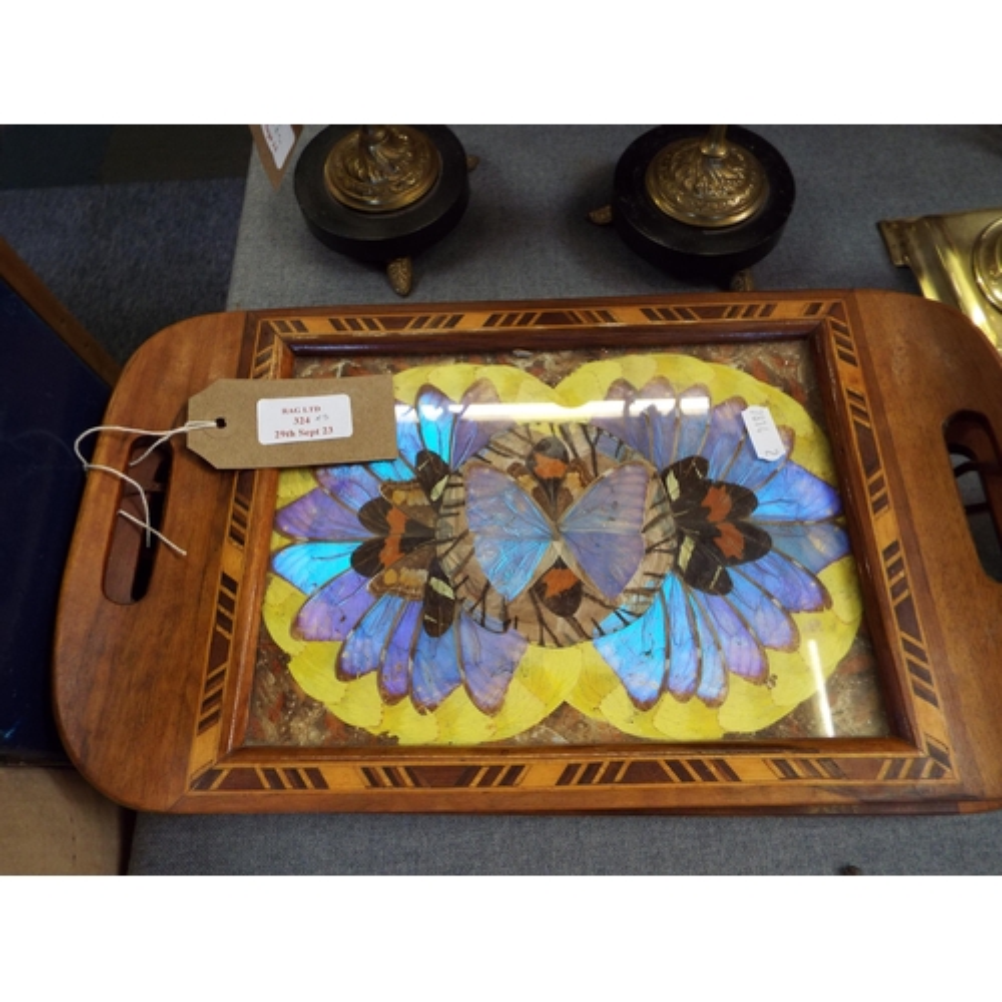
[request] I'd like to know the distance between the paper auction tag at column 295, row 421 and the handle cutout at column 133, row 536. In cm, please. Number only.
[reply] 10.7
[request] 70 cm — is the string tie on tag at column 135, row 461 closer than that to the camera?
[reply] yes
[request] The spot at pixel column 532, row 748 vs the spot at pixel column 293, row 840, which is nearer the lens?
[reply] spot at pixel column 532, row 748
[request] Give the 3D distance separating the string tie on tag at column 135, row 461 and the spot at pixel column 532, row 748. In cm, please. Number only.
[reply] 26.4
